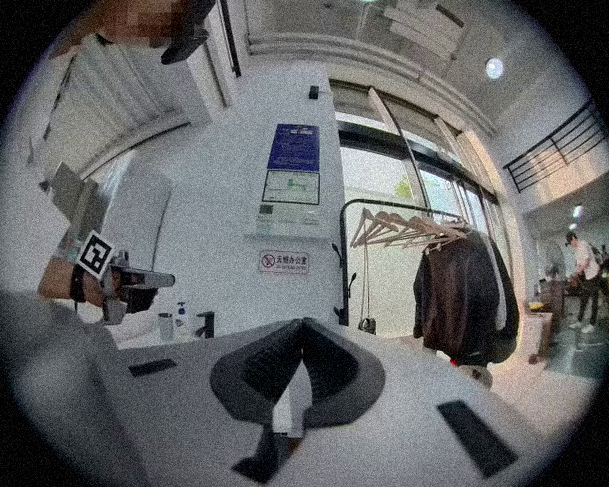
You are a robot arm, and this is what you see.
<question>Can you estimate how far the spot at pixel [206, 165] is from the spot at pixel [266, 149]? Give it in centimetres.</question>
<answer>Taking depth into account, the spot at pixel [266, 149] and the spot at pixel [206, 165] are 43.2 centimeters apart.</answer>
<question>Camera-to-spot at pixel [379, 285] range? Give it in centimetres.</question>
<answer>The photo places the spot at pixel [379, 285] at a depth of 91.4 centimeters.</answer>
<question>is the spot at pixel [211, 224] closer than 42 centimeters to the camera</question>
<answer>Nope</answer>
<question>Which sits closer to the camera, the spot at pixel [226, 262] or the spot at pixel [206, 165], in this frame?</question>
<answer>In this photo, of the spot at pixel [226, 262] and the spot at pixel [206, 165], the one closer to the camera is the spot at pixel [226, 262].</answer>
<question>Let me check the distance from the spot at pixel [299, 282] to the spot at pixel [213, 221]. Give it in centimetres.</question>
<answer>The vector from the spot at pixel [299, 282] to the spot at pixel [213, 221] has a length of 57.6 centimeters.</answer>
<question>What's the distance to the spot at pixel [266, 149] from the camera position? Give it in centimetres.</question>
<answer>The scene depth at the spot at pixel [266, 149] is 79.2 centimeters.</answer>
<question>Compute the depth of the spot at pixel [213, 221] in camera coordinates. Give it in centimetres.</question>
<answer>The spot at pixel [213, 221] sits 71.1 centimeters from the camera.</answer>
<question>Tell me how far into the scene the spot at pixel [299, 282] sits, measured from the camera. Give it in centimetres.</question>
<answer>Measured from the camera, the spot at pixel [299, 282] is 68.0 centimeters away.</answer>
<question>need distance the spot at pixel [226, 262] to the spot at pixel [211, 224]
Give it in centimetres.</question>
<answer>The spot at pixel [211, 224] lies at a distance from the spot at pixel [226, 262] of about 23.7 centimeters.</answer>
